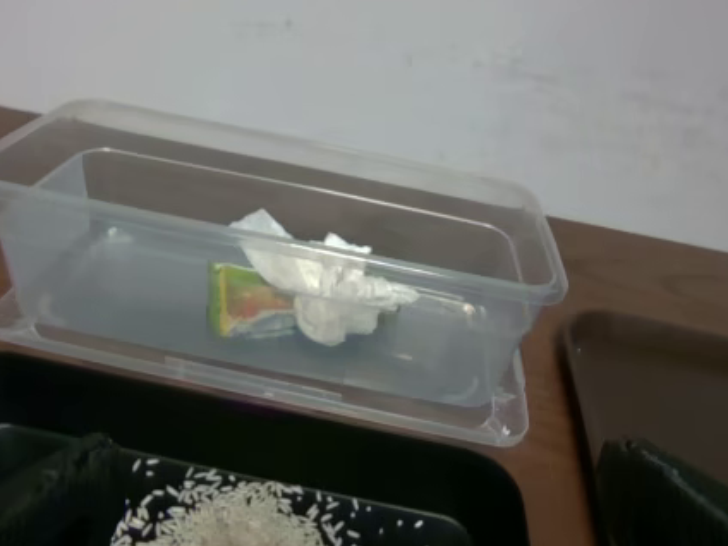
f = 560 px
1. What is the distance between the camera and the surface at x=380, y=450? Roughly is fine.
Its depth is about 267 millimetres.
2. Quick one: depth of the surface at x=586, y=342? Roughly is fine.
I'd estimate 423 millimetres.
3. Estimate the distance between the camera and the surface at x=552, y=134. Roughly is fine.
It's 576 millimetres away.
